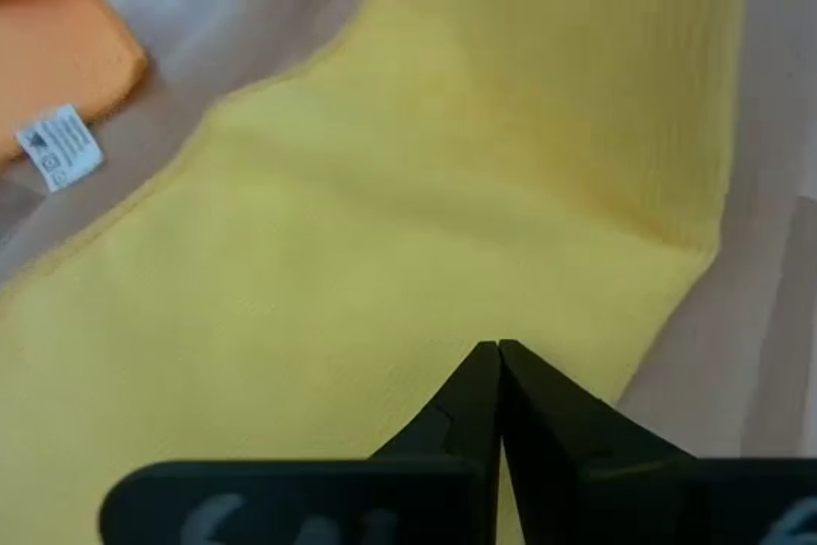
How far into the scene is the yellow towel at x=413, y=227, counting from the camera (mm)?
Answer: I'd estimate 135 millimetres.
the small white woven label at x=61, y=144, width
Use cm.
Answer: It measures about 2.1 centimetres.
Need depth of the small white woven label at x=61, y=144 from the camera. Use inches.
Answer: It's roughly 6.6 inches from the lens.
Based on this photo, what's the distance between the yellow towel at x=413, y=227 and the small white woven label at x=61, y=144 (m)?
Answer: That's roughly 0.133 metres.
